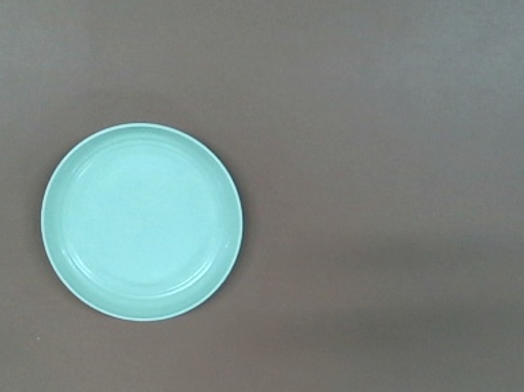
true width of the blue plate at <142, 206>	20 cm
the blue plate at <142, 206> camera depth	54 cm
